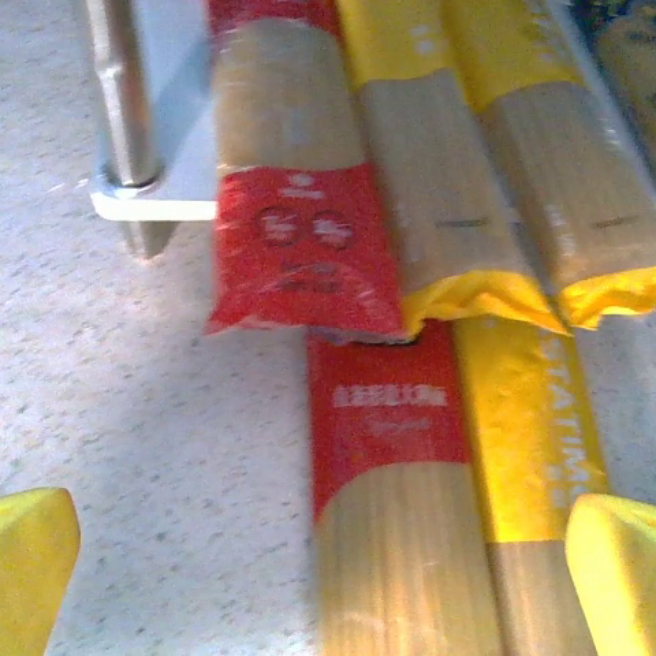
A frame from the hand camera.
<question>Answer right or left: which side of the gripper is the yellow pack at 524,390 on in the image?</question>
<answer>right</answer>
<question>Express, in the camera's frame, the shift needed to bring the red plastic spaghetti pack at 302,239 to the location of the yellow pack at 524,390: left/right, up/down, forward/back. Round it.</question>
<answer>12 cm right, then 7 cm down, then 7 cm forward</answer>
